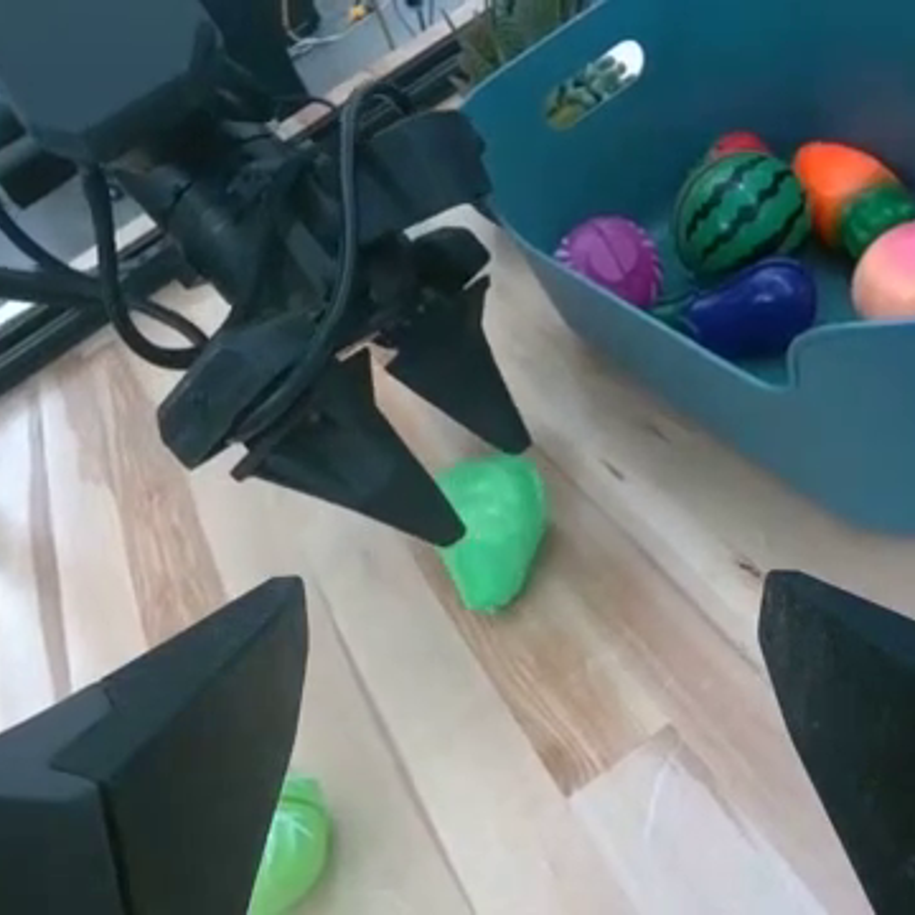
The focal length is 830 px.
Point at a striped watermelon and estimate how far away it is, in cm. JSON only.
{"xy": [740, 224], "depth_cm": 36.3}
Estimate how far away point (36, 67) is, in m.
0.222
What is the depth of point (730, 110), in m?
0.426
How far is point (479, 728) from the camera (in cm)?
30.4
